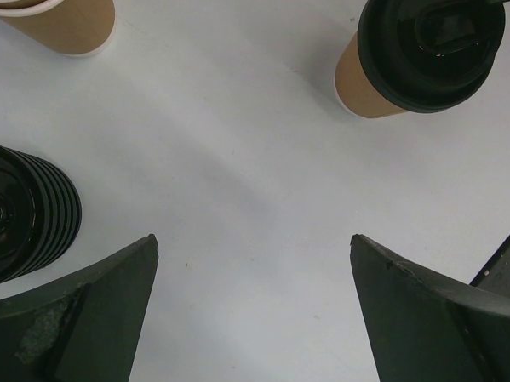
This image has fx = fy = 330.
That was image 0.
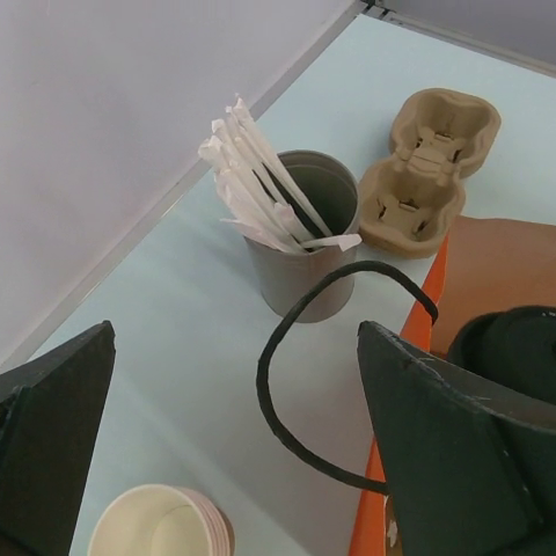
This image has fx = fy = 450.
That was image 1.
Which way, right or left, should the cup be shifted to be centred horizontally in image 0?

Left.

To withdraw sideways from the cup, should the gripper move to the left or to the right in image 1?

Right.

